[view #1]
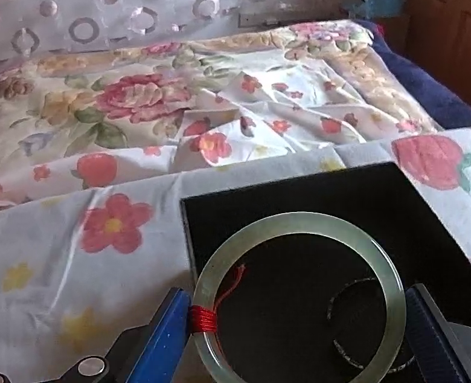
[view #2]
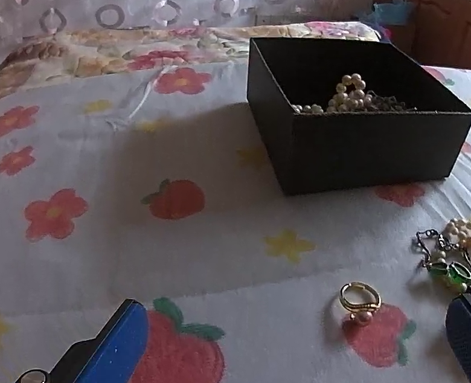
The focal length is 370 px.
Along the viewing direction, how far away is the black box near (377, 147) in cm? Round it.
21

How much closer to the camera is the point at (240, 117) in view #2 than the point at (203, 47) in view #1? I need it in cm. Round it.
86

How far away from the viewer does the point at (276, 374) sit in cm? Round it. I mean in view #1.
17

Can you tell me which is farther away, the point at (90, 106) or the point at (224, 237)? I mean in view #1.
point at (90, 106)

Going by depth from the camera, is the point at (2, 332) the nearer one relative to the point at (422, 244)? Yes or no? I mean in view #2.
yes

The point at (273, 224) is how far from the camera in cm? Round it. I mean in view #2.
21

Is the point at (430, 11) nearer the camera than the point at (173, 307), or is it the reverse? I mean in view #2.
point at (173, 307)

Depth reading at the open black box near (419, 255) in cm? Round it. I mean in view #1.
19

